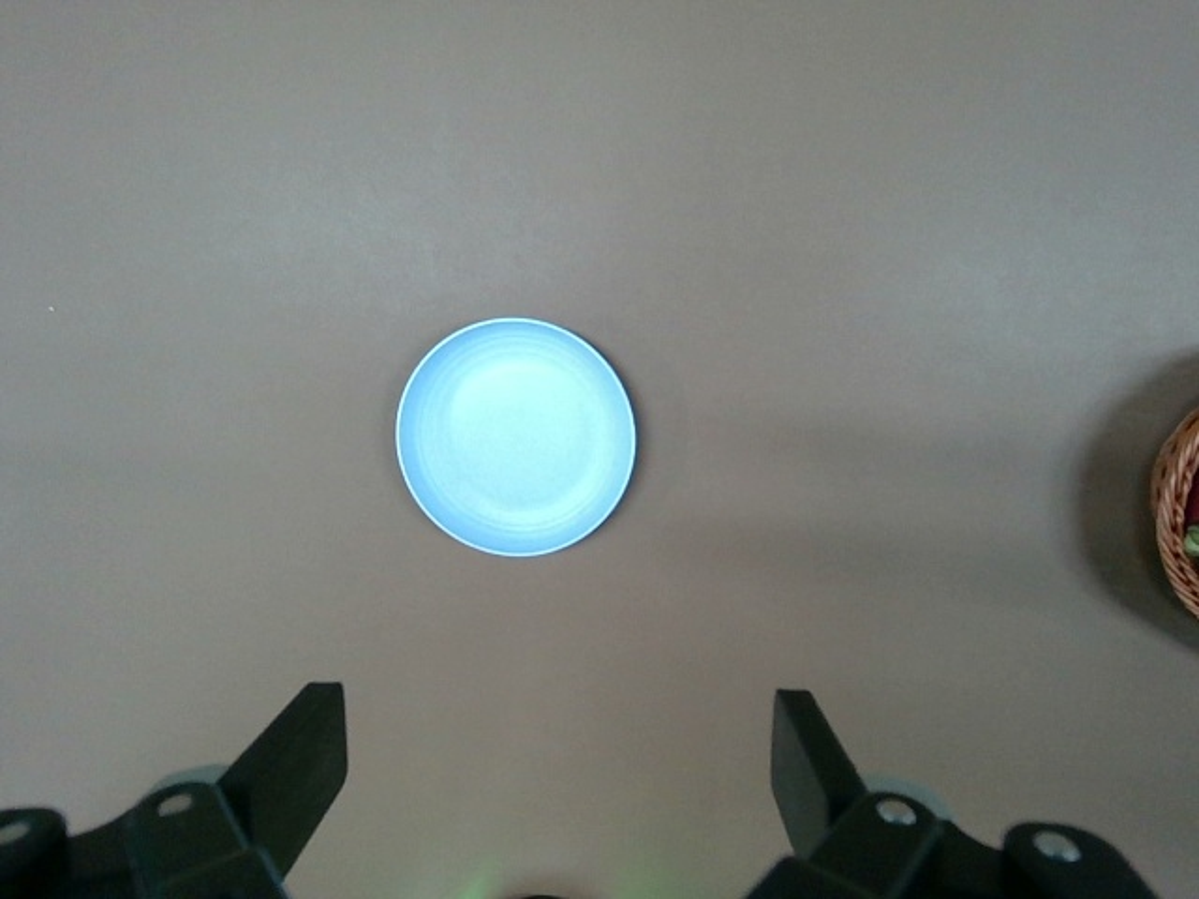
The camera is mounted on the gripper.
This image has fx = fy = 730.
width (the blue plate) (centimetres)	20.1
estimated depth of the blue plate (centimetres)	62.0
